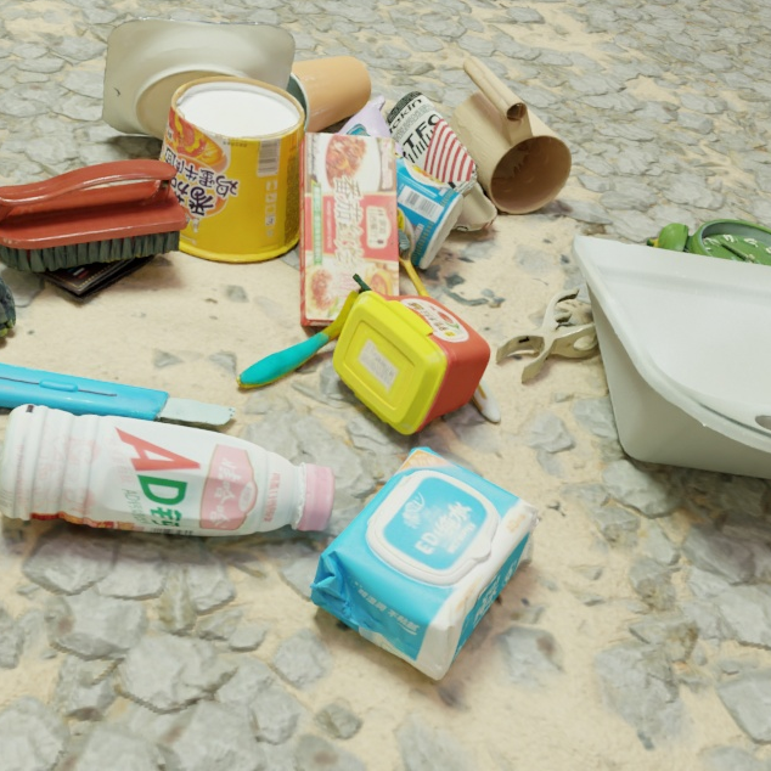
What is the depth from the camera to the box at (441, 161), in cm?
103.8
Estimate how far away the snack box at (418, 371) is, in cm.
79.5
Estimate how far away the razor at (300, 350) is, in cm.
81.7
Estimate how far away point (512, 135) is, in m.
1.00
